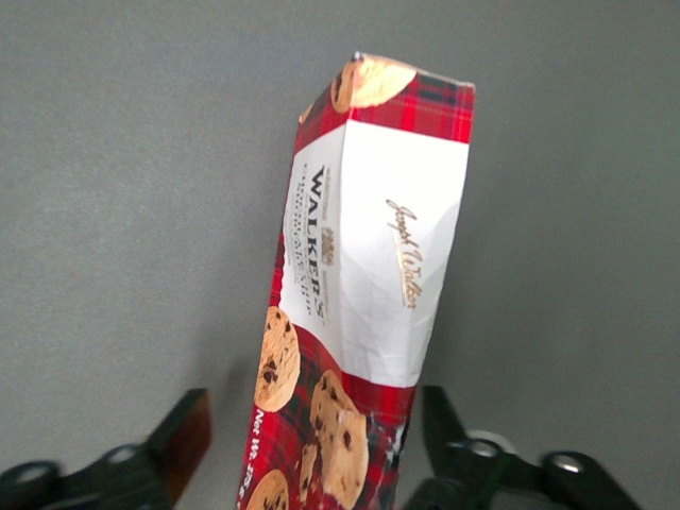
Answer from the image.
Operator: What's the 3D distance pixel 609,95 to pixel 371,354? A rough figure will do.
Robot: 22 centimetres
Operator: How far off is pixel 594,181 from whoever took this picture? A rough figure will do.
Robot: 23 centimetres
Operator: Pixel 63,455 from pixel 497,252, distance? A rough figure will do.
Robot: 23 centimetres
